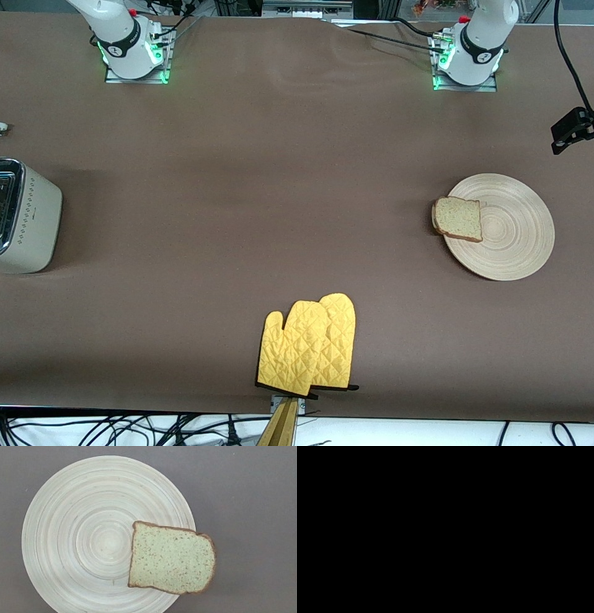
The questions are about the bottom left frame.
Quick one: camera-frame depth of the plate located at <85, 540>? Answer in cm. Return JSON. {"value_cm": 58.3}
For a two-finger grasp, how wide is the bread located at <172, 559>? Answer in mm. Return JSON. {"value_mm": 138}
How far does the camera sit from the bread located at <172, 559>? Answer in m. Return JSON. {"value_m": 0.537}
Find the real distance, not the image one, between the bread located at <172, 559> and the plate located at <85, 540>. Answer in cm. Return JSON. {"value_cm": 15.8}
